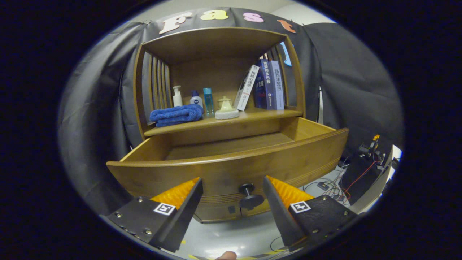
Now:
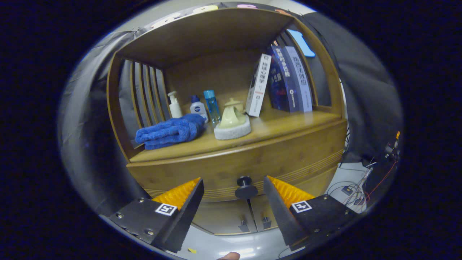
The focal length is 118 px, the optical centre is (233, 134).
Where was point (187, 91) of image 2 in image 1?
[188, 86]
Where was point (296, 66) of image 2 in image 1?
[276, 76]
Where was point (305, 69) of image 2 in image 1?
[282, 79]
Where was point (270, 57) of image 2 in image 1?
[258, 67]
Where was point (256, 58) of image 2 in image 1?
[247, 67]
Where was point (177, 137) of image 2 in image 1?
[187, 117]
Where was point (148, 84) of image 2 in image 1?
[160, 76]
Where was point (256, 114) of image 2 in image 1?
[242, 108]
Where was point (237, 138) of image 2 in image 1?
[230, 118]
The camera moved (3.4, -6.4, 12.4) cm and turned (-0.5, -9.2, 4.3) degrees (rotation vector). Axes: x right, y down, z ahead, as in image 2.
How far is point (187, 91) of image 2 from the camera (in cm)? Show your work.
Match in image 1: (188, 86)
Lens distortion: too large to triangulate
Depth ≈ 48.6 cm
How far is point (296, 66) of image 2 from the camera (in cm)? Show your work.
Match in image 1: (276, 76)
Lens distortion: too large to triangulate
Depth ≈ 25.6 cm
